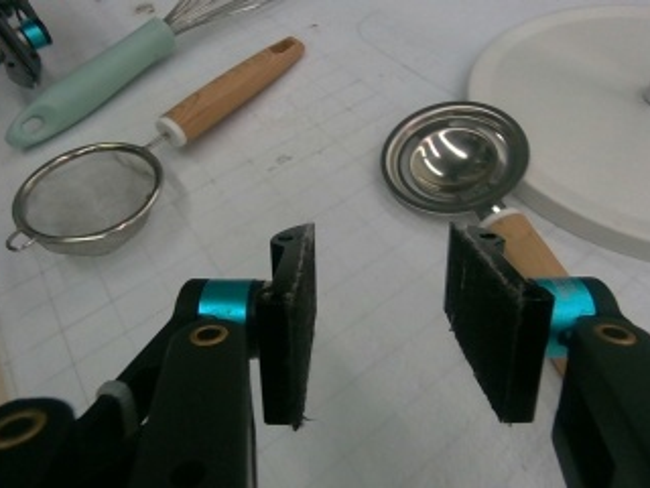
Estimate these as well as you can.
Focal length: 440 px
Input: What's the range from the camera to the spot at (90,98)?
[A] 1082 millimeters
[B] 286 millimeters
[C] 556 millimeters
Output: B
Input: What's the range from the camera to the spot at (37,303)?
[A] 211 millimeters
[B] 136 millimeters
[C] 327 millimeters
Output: A
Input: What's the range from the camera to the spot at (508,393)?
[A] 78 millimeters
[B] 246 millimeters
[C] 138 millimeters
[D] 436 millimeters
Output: A
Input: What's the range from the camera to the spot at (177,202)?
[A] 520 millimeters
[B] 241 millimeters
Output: B
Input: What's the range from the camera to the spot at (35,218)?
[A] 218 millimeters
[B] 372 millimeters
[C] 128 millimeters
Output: A
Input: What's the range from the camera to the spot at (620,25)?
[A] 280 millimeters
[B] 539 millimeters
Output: A
